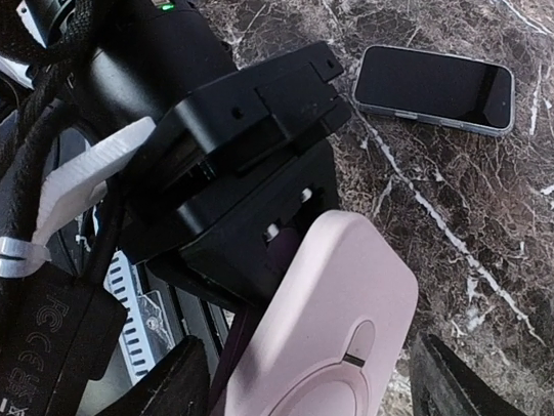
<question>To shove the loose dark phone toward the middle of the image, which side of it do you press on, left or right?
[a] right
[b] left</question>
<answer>[a] right</answer>
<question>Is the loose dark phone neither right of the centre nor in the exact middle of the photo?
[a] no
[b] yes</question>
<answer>[a] no</answer>
